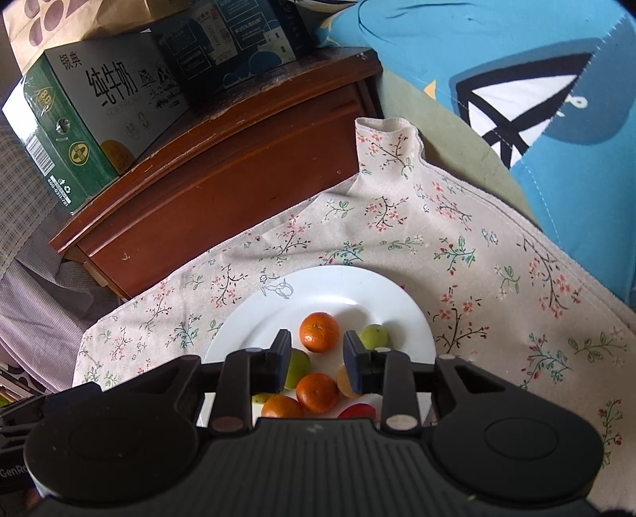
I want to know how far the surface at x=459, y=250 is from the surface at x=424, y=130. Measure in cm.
11.4
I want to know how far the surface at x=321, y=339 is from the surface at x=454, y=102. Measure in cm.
19.8
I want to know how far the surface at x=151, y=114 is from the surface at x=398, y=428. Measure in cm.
48.1
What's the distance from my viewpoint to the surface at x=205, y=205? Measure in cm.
34.3
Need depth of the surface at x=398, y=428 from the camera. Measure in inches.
2.2
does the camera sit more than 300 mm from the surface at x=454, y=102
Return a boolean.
False
